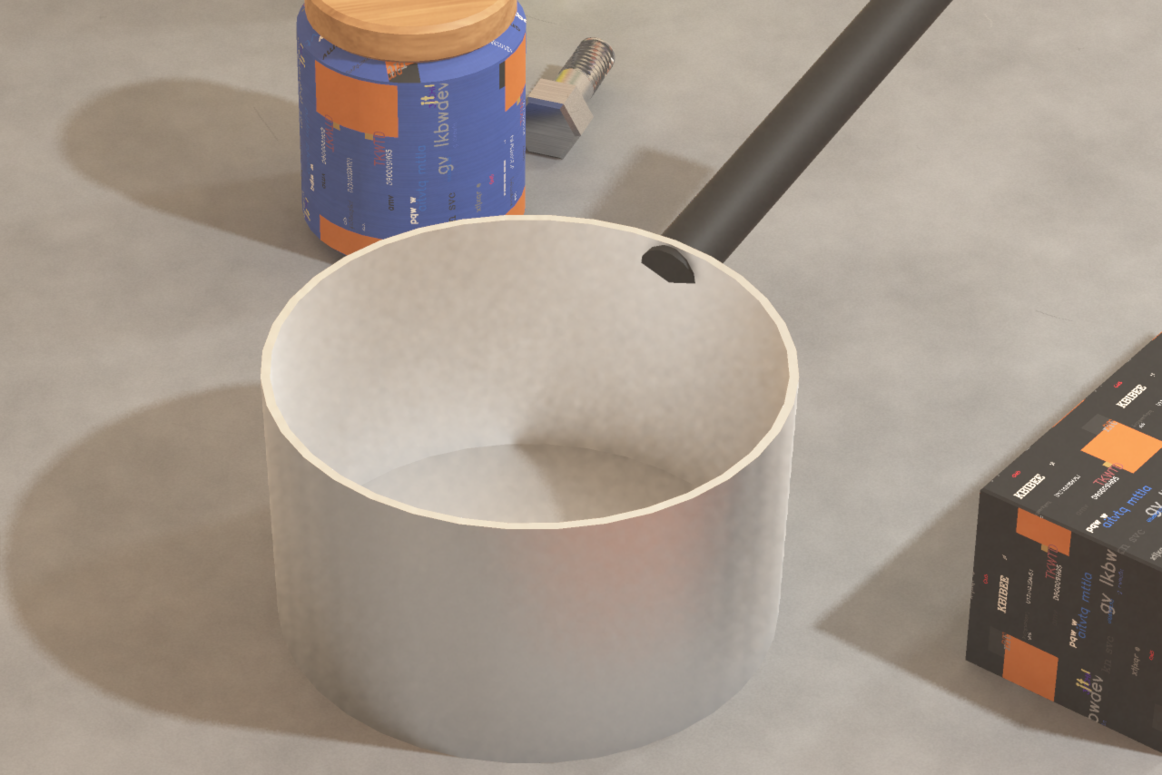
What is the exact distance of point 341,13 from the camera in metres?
1.463

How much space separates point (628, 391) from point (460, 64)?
14.4 centimetres

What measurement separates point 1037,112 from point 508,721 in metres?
0.434

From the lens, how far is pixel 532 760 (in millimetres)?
1299

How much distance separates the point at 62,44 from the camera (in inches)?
64.72

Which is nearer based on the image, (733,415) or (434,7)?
(733,415)

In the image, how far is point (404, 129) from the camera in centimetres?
147.5

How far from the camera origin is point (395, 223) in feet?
4.920

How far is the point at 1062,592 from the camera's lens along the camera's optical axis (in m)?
1.299

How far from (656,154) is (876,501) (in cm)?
22.7

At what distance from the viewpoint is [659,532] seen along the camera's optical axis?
1.255m

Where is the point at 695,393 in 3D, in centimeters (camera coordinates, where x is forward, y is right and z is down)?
(138.9, 3.8, 0.2)

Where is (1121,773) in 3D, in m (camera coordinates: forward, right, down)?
(1.299, 0.169, 0.121)

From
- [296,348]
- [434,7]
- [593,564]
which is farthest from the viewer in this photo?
[434,7]

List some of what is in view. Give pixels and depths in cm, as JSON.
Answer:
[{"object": "bolt", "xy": [566, 100], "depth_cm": 156.8}]

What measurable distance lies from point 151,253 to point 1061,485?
390 millimetres

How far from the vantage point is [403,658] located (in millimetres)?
1285

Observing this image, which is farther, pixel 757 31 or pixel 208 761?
pixel 757 31
